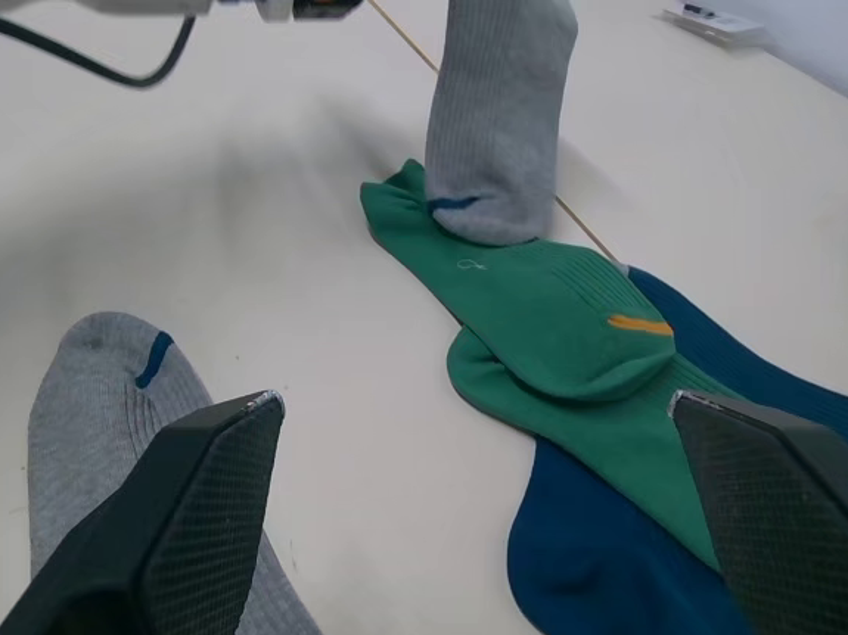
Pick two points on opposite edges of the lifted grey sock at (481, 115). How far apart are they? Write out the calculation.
Real size: about 7.6 cm
Edges: (432, 109), (557, 126)
Size in pixels = sqrt((557 - 432)^2 + (126 - 109)^2) = 126 px
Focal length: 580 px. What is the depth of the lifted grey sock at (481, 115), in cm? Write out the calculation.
Distance = focal length * real size / size in pixels = 580 * 7.6 / 126 = 35.0 cm
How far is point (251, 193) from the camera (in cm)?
35.3
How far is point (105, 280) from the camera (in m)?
0.290
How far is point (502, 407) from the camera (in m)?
0.262
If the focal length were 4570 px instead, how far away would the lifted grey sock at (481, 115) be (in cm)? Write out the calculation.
Distance = focal length * real size / size in pixels = 4570 * 7.6 / 126 = 275.7 cm
